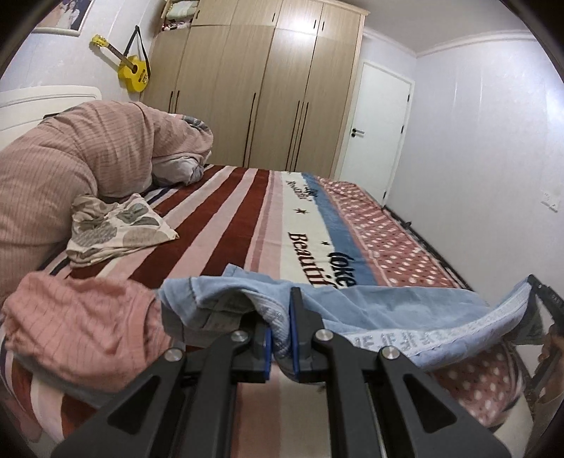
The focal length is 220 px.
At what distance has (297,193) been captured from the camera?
95.9 centimetres

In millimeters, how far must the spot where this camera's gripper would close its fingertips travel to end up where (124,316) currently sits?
157

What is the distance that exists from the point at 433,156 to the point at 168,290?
104.46 inches

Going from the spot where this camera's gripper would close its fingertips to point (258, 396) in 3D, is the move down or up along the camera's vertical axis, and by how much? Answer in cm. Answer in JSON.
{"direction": "down", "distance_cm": 15.3}

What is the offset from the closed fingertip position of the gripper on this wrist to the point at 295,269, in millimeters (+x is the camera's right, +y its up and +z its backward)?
(31, -33, -324)

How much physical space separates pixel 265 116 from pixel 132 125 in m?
1.553

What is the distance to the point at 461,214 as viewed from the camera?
146.1cm

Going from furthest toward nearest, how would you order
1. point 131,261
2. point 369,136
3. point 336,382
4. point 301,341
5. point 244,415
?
1. point 369,136
2. point 131,261
3. point 244,415
4. point 301,341
5. point 336,382

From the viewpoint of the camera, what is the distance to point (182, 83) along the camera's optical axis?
1.552 m

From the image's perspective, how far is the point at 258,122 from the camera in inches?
71.70

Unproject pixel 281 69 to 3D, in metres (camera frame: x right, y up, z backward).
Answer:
(0.008, 1.562, -1.571)

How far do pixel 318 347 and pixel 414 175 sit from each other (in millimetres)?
2818

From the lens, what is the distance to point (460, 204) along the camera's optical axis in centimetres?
148.0

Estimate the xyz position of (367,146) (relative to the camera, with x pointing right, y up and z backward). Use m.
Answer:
(1.130, 1.191, -2.487)

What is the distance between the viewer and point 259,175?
3.813 ft

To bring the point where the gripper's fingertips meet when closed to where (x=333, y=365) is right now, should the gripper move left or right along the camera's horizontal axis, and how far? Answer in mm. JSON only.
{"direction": "right", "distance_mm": 18}

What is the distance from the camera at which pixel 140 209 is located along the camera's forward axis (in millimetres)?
511

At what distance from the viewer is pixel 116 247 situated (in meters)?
0.372

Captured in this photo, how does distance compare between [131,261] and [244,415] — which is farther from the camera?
[131,261]

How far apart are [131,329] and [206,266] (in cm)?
26.0

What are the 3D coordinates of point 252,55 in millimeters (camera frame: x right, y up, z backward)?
(-259, 1700, -1478)

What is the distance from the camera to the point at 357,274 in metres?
0.467

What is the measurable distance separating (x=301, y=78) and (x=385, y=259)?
188.9 cm

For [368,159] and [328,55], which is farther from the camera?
[368,159]

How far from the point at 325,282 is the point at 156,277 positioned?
33.3 centimetres

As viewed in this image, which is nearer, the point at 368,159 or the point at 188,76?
the point at 188,76

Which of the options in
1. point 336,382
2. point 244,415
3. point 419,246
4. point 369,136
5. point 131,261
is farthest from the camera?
point 369,136
